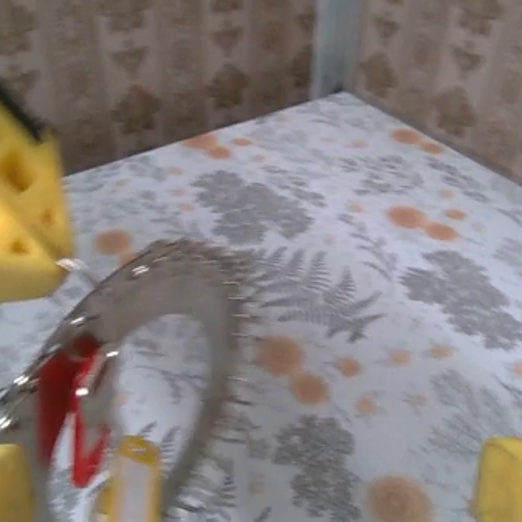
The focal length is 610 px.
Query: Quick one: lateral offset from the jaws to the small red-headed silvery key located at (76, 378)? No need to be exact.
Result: left by 0.05 m
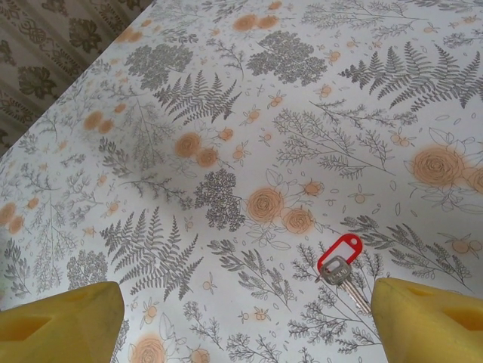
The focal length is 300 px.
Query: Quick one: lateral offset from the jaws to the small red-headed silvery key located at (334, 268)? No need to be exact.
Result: right by 0.08 m
